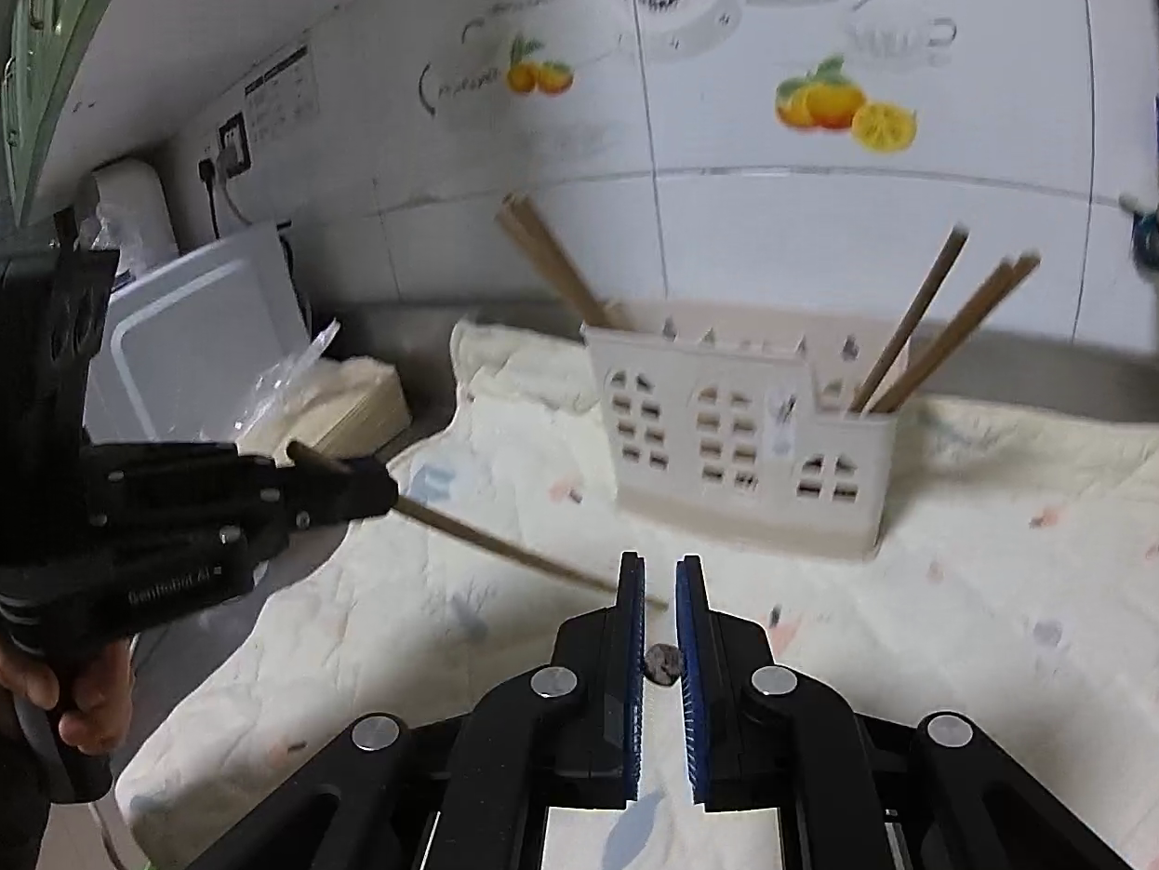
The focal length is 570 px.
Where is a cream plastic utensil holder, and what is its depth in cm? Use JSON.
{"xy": [734, 435], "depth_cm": 33.4}
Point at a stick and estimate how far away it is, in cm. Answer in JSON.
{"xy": [1007, 275], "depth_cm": 20.1}
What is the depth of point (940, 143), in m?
0.317
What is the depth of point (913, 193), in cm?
34.4
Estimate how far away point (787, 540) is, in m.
0.357
